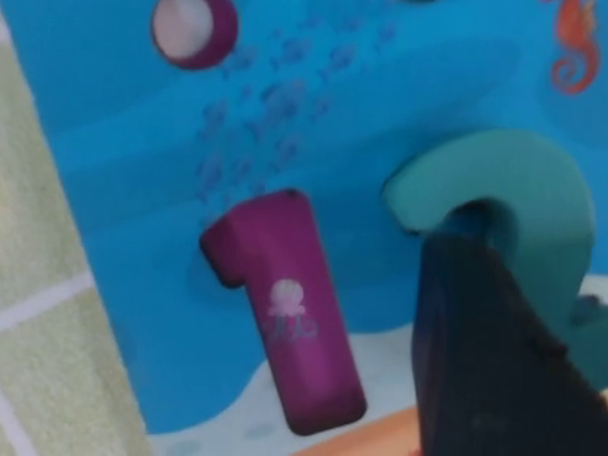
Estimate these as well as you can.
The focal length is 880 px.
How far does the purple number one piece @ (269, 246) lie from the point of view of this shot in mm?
135 mm
